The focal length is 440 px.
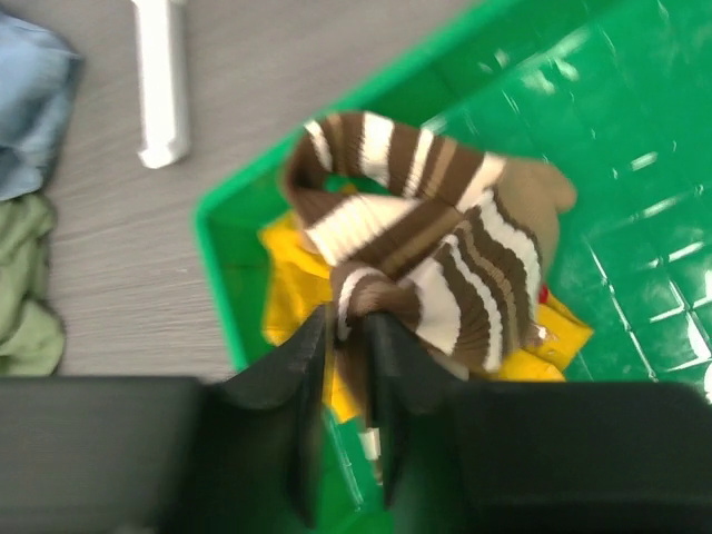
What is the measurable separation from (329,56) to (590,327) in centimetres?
25.9

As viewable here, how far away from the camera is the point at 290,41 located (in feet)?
1.133

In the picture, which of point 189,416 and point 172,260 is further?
point 172,260

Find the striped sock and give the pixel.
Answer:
(434, 256)

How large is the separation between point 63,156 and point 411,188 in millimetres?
437

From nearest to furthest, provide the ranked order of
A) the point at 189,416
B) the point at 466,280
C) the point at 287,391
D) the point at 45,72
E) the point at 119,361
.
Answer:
the point at 189,416 → the point at 287,391 → the point at 466,280 → the point at 119,361 → the point at 45,72

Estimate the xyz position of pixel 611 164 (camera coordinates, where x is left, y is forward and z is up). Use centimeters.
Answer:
(-13.9, 23.6, 5.6)

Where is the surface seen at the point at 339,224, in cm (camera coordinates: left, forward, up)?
(1.0, 23.4, 2.3)

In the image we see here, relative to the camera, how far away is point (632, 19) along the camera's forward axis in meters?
0.235

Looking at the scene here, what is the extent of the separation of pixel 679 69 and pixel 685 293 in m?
0.116

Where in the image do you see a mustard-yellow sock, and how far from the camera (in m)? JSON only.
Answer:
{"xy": [283, 289], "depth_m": 0.308}

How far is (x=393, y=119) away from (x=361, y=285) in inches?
6.18

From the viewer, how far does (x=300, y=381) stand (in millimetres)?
83

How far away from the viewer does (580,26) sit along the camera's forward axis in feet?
0.787

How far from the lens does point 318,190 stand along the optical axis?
0.241 metres

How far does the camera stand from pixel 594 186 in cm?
23.9

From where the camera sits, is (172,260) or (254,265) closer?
(254,265)

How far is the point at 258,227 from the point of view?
12.84 inches

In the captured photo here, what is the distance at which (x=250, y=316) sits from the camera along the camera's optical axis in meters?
0.290
